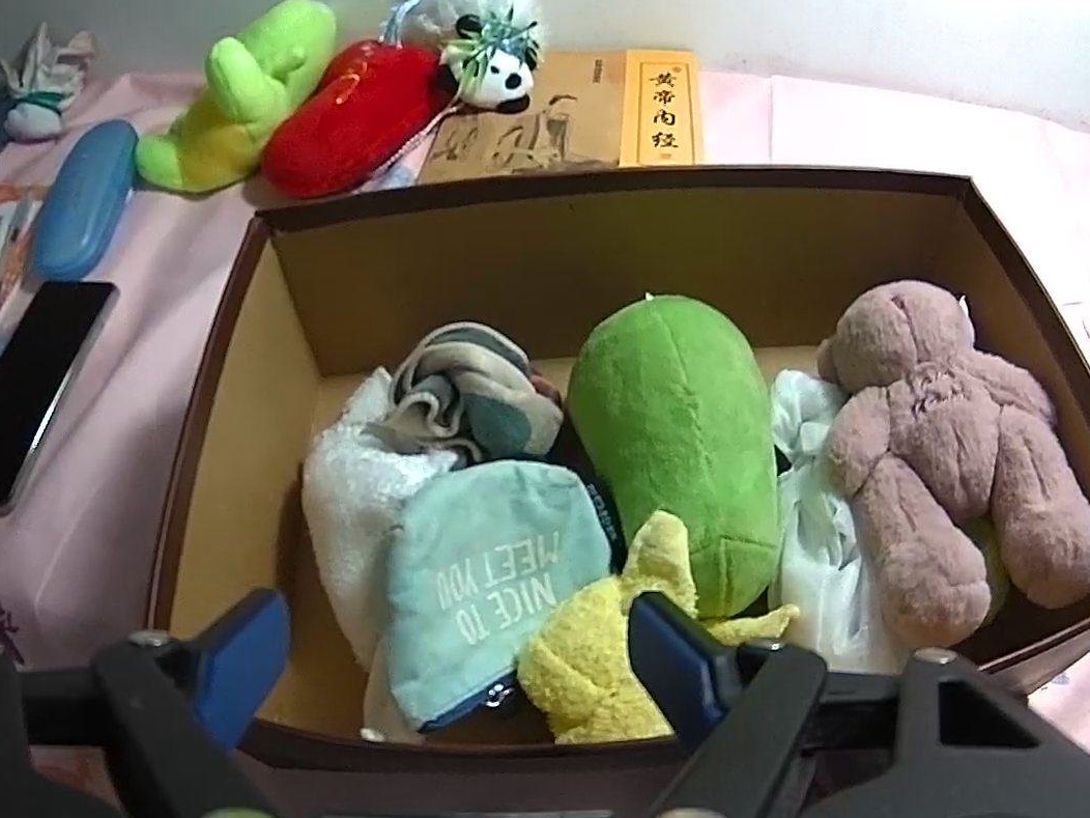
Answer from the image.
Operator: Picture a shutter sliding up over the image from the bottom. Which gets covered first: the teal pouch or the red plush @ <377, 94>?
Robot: The teal pouch
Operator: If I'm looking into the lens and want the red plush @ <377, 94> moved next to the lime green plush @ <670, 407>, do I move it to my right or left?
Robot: Left
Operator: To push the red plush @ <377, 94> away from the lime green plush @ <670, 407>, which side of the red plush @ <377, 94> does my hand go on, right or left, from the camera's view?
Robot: Right
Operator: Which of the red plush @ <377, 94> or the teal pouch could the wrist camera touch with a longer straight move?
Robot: The red plush
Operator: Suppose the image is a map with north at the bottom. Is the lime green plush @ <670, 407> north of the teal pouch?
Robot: No
